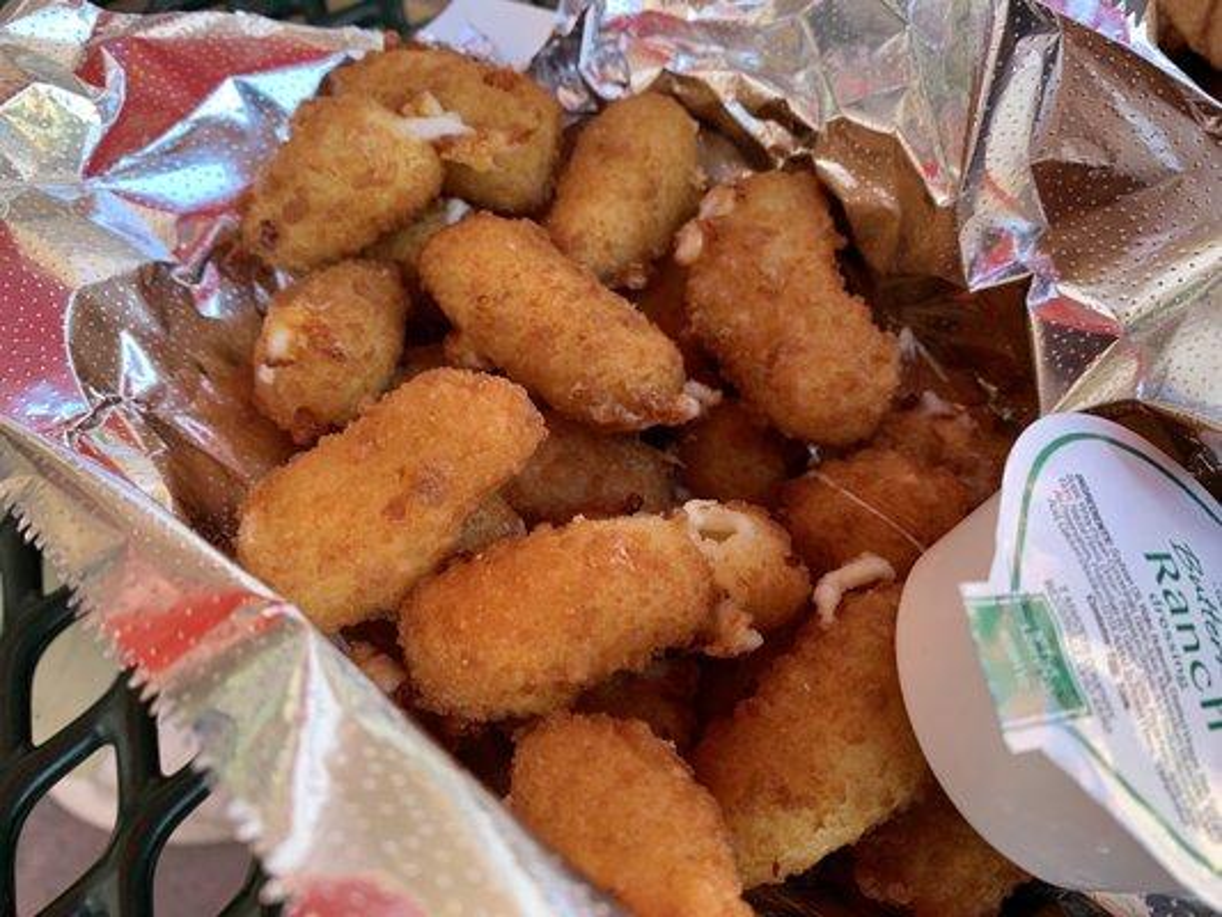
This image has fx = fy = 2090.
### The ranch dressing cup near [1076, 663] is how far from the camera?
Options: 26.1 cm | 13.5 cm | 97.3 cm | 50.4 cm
26.1 cm

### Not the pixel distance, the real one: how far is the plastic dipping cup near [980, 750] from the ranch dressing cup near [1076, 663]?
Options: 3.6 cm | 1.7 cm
1.7 cm

